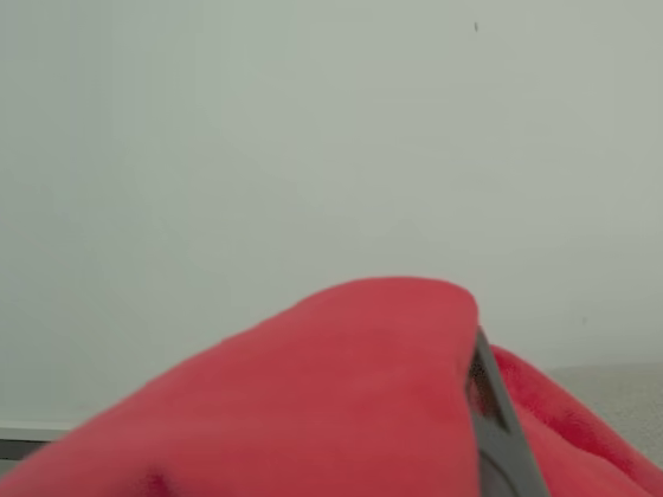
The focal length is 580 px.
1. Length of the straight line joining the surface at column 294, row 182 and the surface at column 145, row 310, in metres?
approximately 0.263 metres
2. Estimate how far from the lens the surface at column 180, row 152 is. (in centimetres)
approximately 69.2 centimetres
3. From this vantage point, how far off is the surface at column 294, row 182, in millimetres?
approximately 676 millimetres
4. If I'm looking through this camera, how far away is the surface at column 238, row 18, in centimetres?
approximately 62.8 centimetres
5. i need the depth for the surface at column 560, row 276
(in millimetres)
approximately 646 millimetres
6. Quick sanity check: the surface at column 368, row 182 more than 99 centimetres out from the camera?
no
